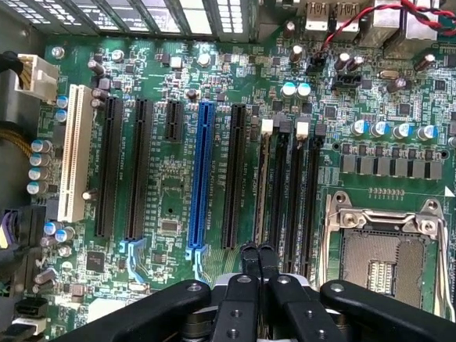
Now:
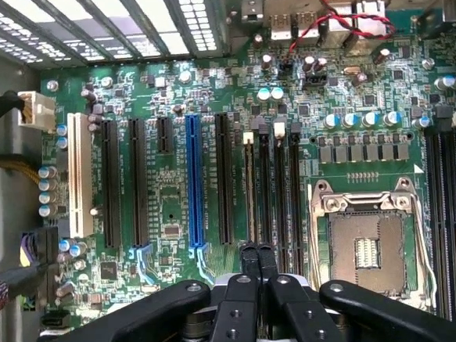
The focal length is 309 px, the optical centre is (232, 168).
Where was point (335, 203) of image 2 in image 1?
[352, 219]
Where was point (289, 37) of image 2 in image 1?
[325, 28]
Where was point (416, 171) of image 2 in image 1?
[447, 194]
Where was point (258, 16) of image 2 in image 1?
[295, 0]
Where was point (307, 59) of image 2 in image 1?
[342, 56]
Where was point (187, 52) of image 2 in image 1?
[210, 32]
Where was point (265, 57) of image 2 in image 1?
[296, 48]
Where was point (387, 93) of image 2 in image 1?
[425, 104]
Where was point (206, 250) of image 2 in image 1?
[205, 252]
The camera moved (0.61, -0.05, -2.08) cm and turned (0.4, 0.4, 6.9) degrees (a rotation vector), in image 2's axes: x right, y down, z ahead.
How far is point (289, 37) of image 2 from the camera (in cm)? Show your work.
Same point in image 1: (325, 28)
Lens distortion: small
Without the rotation = (325, 28) rotated by (-0.4, -0.4, -6.9) degrees = (305, 21)
Shift in x = 305 - 289 = 16 px
Pixels from centre = 305 - 232 = 73 px
Depth = (focal length * move right - pixels from centre * move ahead) / shift = (309 * 0.61 - 73 * (-2.08)) / 16 = (188.49 - (-151.84)) / 16 = 340.33 / 16 = 21.3 cm
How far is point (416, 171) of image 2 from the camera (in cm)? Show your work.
Same point in image 1: (447, 194)
Lens distortion: small
Without the rotation = (447, 194) rotated by (-0.4, -0.4, -6.9) degrees = (446, 170)
Shift in x = 446 - 416 = 30 px
Pixels from centre = 446 - 232 = 214 px
Depth = (focal length * move right - pixels from centre * move ahead) / shift = (309 * 0.61 - 214 * (-2.08)) / 30 = (188.49 - (-445.12)) / 30 = 633.61 / 30 = 21.1 cm
